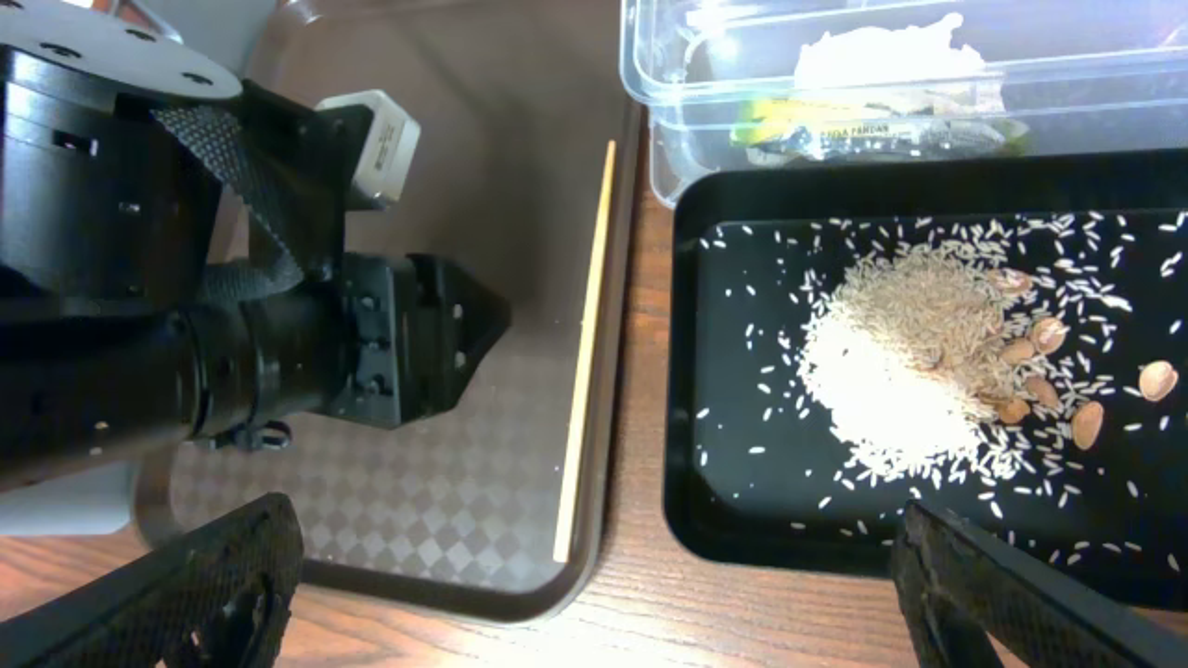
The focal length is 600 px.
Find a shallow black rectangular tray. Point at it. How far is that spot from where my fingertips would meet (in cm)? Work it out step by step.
Where the fingertips would meet: pixel (587, 552), depth ≈ 9.5 cm
Shallow black rectangular tray: pixel (739, 492), depth ≈ 29.8 cm
Forward = object depth - fingertip depth = 29.8 - 9.5 = 20.3 cm
Right of the fingertips ≈ 7.5 cm
Down from the fingertips ≈ 4.5 cm
Distance = √(forward² + right² + down²) = √(20.3² + 7.5² + 4.5²) = 22.1 cm
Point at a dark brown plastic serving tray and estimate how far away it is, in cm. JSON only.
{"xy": [427, 500], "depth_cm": 33.7}
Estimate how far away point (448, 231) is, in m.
0.378
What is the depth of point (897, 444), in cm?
28.5
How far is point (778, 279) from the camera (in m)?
0.320
